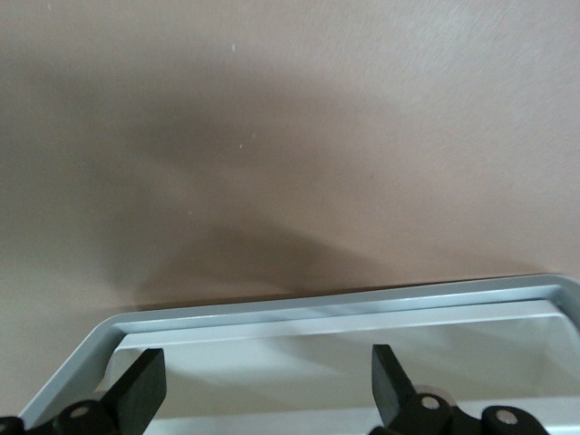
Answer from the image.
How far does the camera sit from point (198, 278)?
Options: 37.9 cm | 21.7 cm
21.7 cm

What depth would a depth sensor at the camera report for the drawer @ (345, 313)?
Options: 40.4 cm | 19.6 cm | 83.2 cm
19.6 cm

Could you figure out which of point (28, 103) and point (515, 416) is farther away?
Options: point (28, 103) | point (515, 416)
point (28, 103)

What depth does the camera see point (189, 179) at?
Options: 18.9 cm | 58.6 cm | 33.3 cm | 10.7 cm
18.9 cm

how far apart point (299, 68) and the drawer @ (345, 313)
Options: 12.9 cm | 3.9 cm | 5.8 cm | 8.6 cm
12.9 cm

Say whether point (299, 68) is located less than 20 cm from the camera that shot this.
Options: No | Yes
Yes

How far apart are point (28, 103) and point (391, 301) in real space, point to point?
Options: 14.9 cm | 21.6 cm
21.6 cm

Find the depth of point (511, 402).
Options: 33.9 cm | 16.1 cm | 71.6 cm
16.1 cm

